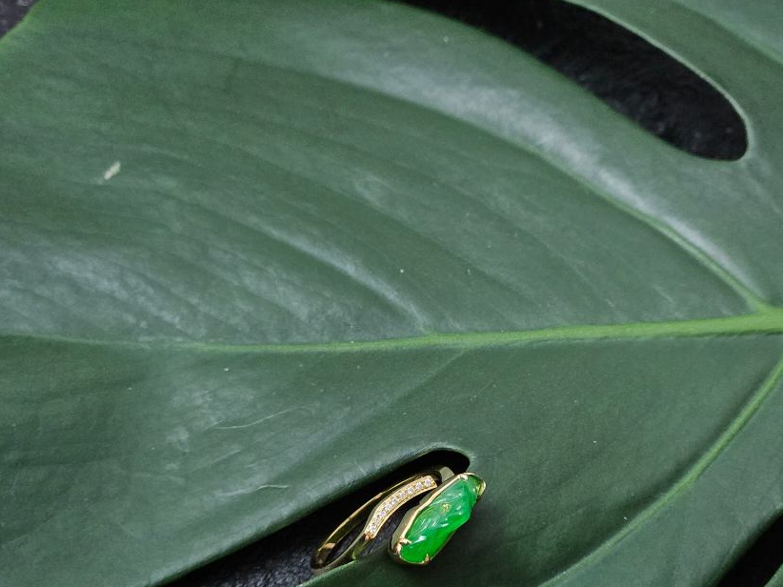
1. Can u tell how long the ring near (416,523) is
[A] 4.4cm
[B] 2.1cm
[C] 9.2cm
[B] 2.1cm
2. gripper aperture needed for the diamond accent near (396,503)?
0.2cm
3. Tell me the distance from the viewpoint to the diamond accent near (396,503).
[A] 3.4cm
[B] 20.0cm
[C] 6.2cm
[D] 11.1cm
[B] 20.0cm
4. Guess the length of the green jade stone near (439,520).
1.3cm
